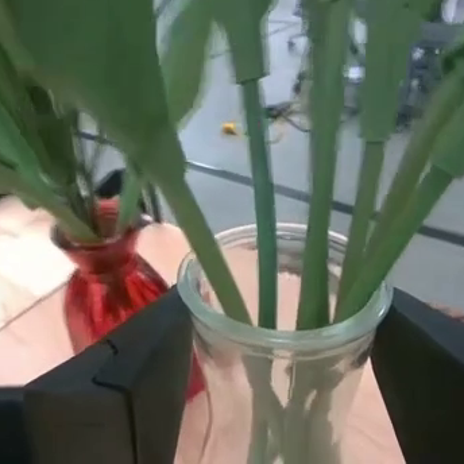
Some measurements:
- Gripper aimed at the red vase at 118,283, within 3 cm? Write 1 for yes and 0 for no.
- 0
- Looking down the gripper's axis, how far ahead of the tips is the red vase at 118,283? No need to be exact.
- Roughly 7 cm.
